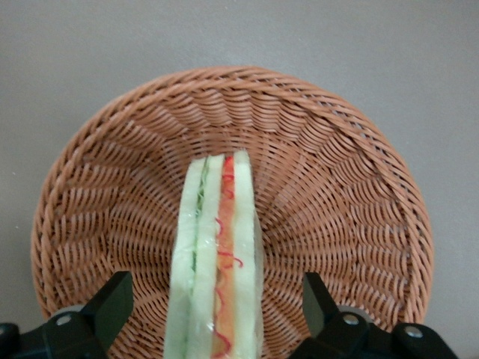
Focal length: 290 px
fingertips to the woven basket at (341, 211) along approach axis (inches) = 3.3
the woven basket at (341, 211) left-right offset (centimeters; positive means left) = -9.7
